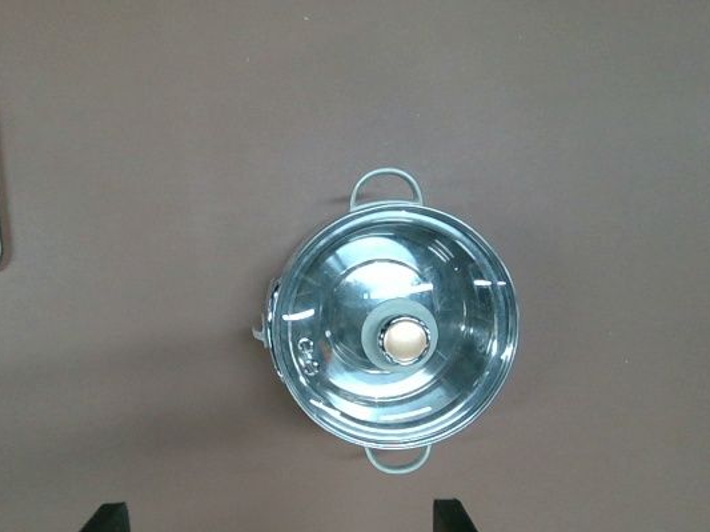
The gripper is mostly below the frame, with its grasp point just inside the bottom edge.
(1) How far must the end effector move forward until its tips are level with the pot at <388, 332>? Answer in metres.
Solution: 0.290 metres
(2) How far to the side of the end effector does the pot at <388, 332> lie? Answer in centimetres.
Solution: Right by 7.6 centimetres
